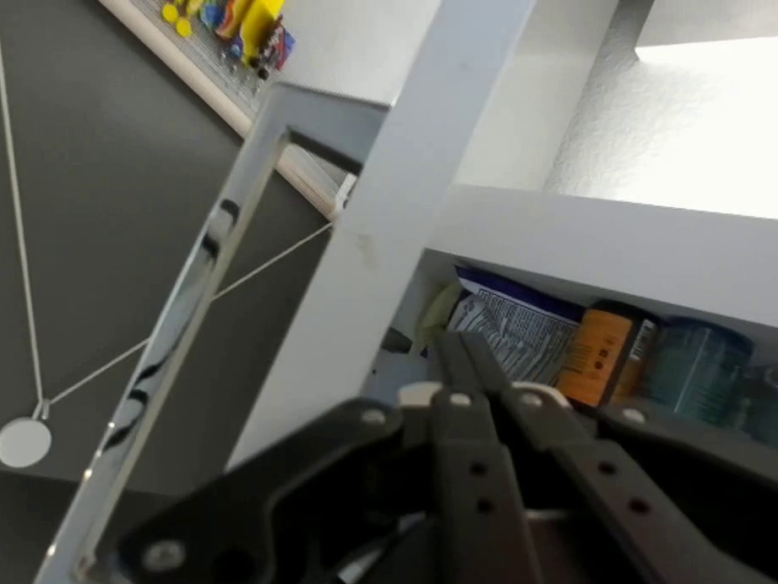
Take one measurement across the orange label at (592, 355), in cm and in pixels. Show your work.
Actual size: about 2.8 cm
Edge pixels: (570, 345), (615, 365)
Size in pixels = sqrt((615 - 570)^2 + (365 - 345)^2) = 49 px
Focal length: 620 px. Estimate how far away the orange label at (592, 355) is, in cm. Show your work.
Depth = focal length * actual size / size in pixels = 620 * 2.8 / 49 = 35.4 cm
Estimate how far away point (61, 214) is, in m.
0.395
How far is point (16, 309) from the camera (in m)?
0.396
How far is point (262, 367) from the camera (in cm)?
52.1
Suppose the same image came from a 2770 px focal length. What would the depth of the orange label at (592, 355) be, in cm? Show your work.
Depth = focal length * actual size / size in pixels = 2770 * 2.8 / 49 = 158.3 cm
